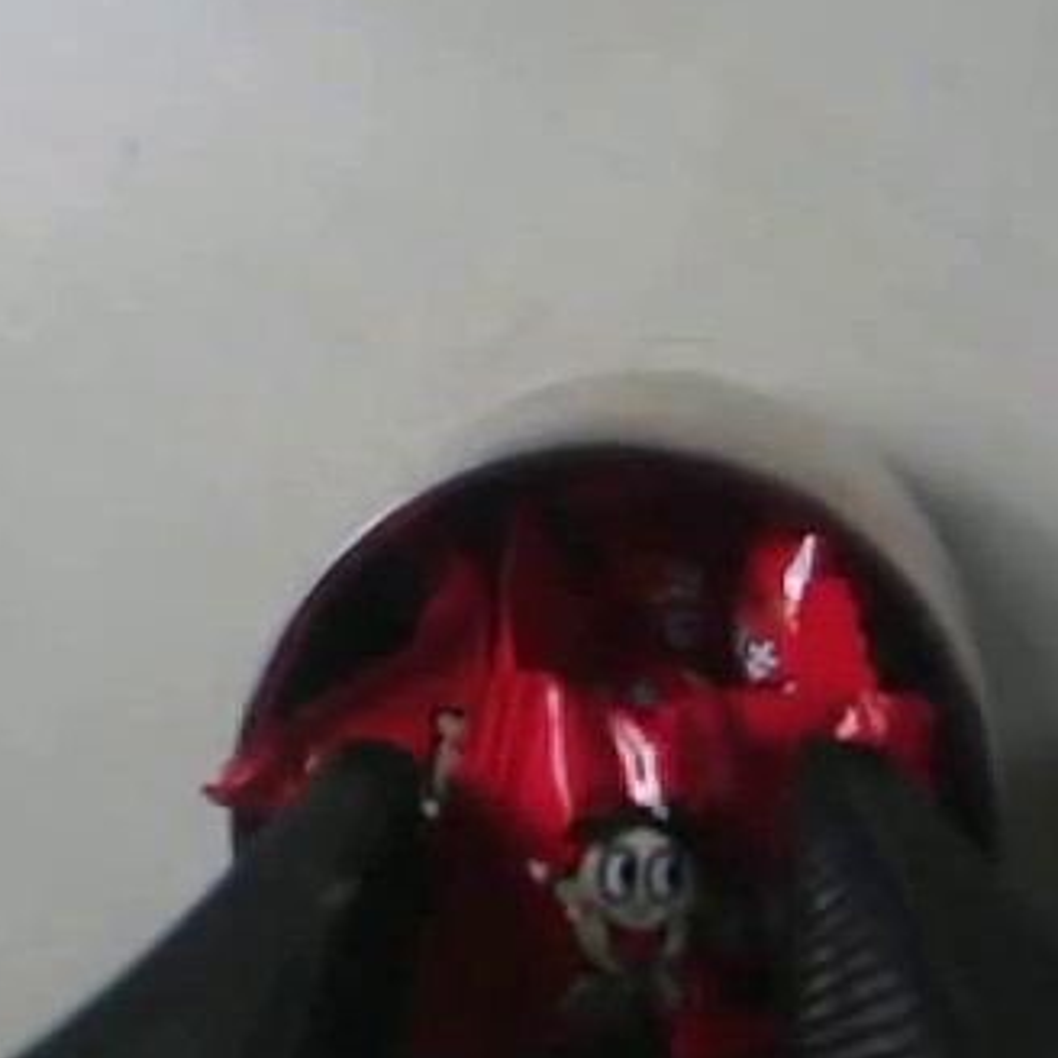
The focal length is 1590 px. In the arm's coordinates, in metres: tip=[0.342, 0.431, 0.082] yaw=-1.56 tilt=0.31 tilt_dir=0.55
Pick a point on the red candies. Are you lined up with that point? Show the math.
Red candies: pixel (620, 888)
Spot straight below the gripper: (620, 817)
Gap right in the picture ≈ 0.001 m
Gap up in the picture ≈ -0.006 m
Picture right, in the arm's axes = (cos(yaw), sin(yaw)) = (cos(-1.56), sin(-1.56)) = (0.011, -1.000)
Picture up, in the arm's axes = (-sin(yaw), cos(yaw)) = (1.000, 0.011)
Move = gap right · picture right + gap up · picture up = 0.001 · (0.011, -1.000) + (-0.006) · (1.000, 0.011) = (-0.006, -0.001) m
Goal = tip + move = (0.342, 0.431) + (-0.006, -0.001) = (0.336, 0.430) m
Length of the move = √((-0.006)² + (-0.001)²) = 0.006 m
Lined up (within 0.02 m)? 0.006 < 0.02, so yes
